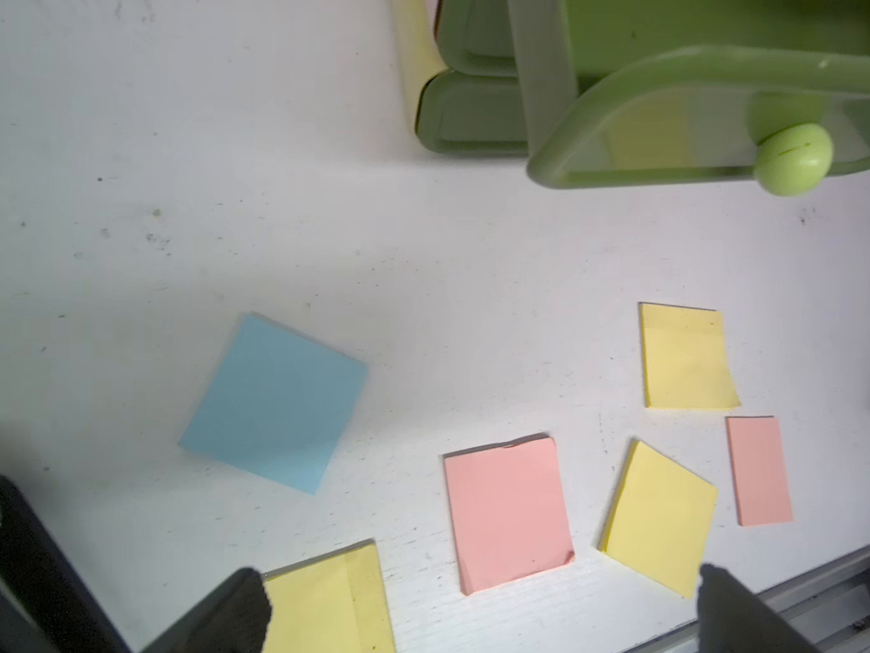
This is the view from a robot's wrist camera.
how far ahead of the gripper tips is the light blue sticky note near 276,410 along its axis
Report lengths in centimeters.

14.6

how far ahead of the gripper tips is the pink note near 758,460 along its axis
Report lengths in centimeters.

20.5

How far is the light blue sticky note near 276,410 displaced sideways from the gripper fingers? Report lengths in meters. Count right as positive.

-0.126

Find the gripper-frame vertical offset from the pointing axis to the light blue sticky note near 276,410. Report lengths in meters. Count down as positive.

0.055

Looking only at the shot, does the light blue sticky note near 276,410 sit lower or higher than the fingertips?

higher

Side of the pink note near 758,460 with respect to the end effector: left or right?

right

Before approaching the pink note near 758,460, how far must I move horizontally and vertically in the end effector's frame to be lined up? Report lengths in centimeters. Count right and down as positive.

21.4, 14.2

